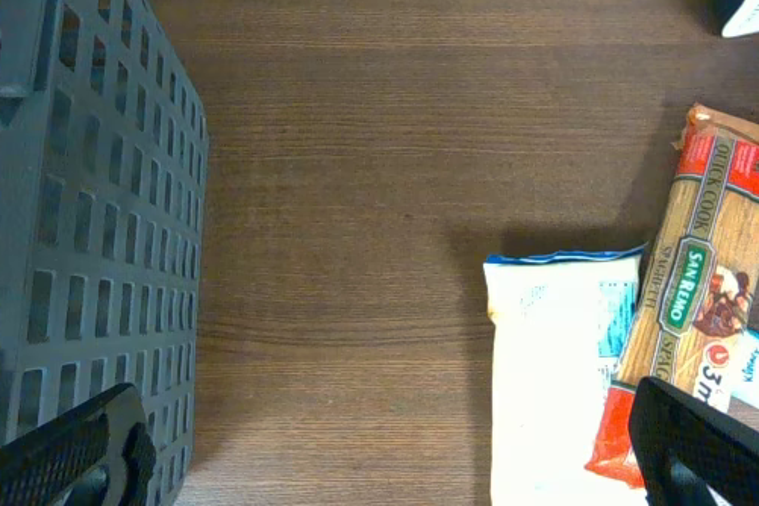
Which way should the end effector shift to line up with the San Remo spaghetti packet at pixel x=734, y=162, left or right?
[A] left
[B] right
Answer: B
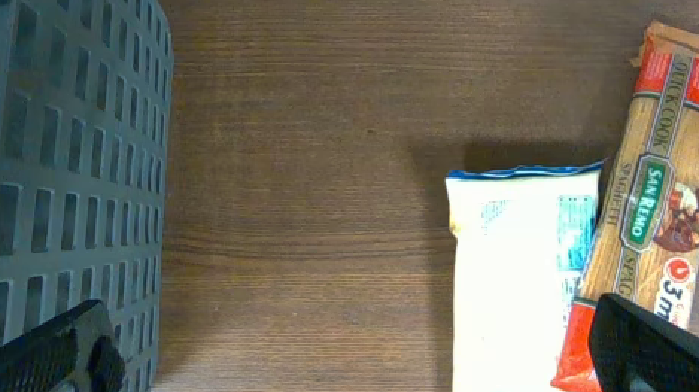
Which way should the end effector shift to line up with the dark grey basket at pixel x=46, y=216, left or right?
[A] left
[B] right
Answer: A
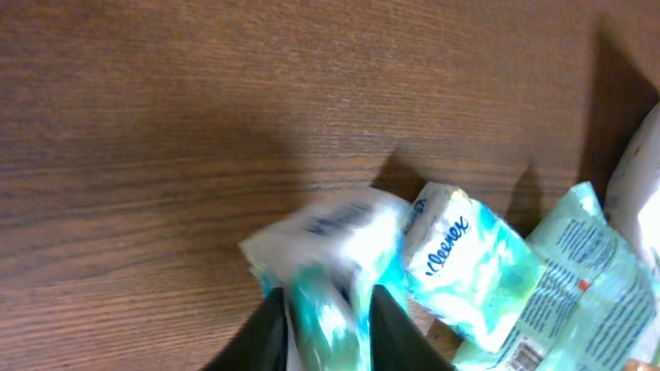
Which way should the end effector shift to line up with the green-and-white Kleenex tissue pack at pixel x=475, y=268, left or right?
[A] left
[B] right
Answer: B
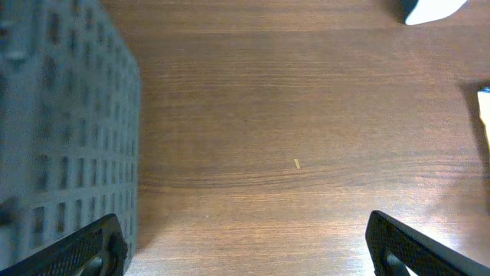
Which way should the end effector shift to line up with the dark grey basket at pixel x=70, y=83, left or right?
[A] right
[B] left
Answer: B
